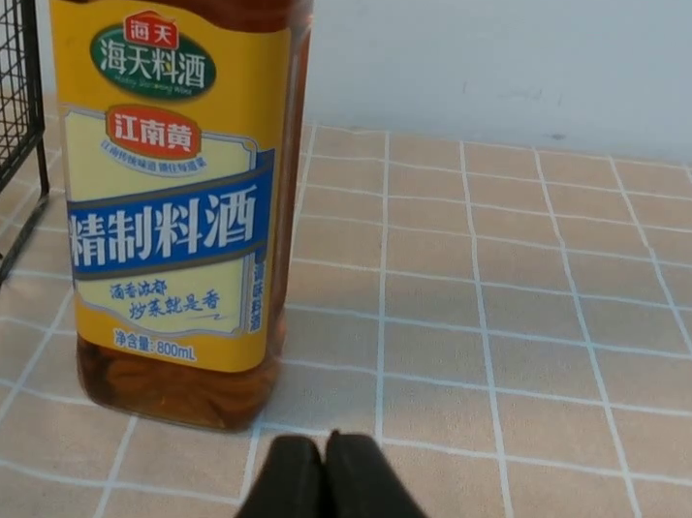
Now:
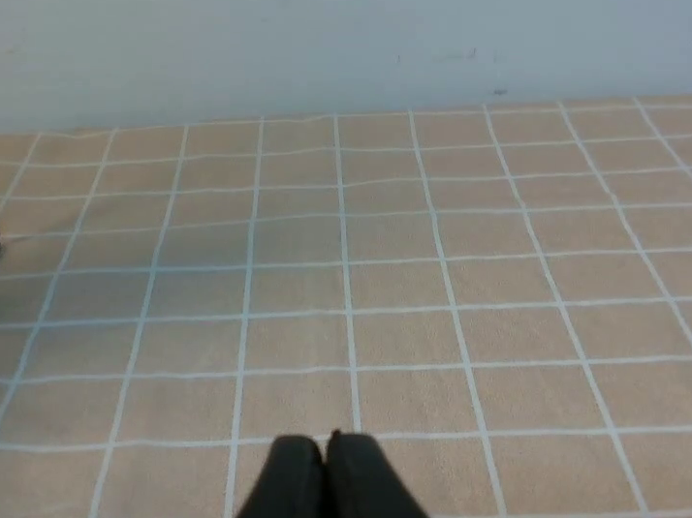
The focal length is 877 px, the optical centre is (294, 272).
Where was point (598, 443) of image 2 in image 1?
[611, 484]
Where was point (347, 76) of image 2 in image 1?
[406, 92]
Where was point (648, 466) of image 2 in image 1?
[658, 513]
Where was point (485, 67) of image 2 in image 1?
[542, 105]
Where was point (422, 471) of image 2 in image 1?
[437, 481]
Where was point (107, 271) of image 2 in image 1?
hidden
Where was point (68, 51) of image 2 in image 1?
hidden
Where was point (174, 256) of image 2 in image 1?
hidden
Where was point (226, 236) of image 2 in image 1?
hidden
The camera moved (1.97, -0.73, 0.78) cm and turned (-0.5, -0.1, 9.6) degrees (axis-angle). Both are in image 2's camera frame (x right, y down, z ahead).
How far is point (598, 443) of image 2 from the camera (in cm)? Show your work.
Match in image 1: (611, 484)
Lens distortion: small
Corrected for the turn = (611, 484) rotated by (0.5, 0.1, -9.6) degrees = (642, 420)
Disparity in x = 642 - 598 = 44 px
Pixels from centre = 642 - 294 = 348 px
Depth = (focal length * move right - pixels from centre * move ahead) / disparity = (877 * 1.97 - 348 * 0.78) / 44 = (1727.69 - 271.44) / 44 = 1456.25 / 44 = 33.1 cm
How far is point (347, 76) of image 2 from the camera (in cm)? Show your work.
Match in image 1: (406, 92)
Lens distortion: small
Corrected for the turn = (406, 92) rotated by (0.5, 0.1, -9.6) degrees = (375, 68)
Disparity in x = 375 - 347 = 28 px
Pixels from centre = 375 - 294 = 81 px
Depth = (focal length * move right - pixels from centre * move ahead) / disparity = (877 * 1.97 - 81 * 0.78) / 28 = (1727.69 - 63.18) / 28 = 1664.51 / 28 = 59.4 cm
